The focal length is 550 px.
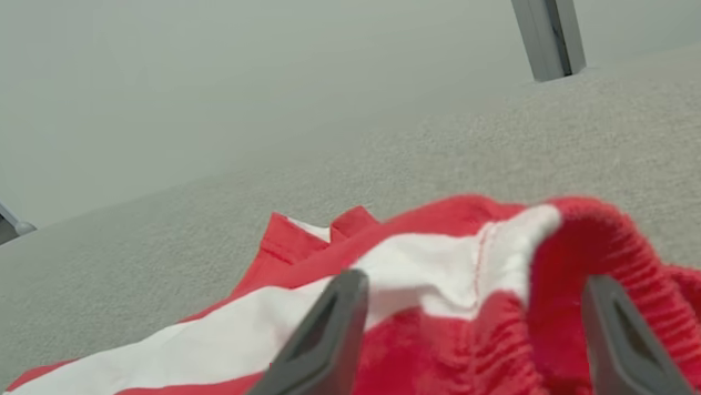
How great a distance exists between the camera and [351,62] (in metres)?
0.703

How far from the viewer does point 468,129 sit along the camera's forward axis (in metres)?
0.327

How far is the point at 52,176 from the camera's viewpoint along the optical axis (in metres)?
1.018

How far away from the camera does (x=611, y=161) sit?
22.4cm

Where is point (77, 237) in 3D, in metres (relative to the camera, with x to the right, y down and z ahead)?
(-0.223, 0.036, 0.507)

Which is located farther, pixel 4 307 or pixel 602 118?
pixel 4 307

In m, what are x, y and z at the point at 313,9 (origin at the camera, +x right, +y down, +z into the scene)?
(-0.039, -0.218, 0.685)

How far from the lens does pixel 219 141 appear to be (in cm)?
84.8

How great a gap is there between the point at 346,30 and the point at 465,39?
0.142m

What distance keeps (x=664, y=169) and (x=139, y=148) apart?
829 millimetres

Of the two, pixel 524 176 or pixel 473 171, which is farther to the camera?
pixel 473 171

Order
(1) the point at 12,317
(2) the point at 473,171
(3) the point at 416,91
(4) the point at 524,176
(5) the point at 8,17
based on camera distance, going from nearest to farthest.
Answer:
(4) the point at 524,176 → (2) the point at 473,171 → (1) the point at 12,317 → (3) the point at 416,91 → (5) the point at 8,17

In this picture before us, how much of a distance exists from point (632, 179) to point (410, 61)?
49.3 cm

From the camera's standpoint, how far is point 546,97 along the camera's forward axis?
323 mm

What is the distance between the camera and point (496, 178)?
0.844ft

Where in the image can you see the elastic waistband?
(494, 387)

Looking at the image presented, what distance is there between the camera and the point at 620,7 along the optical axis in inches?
21.77

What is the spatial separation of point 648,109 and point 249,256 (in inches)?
8.76
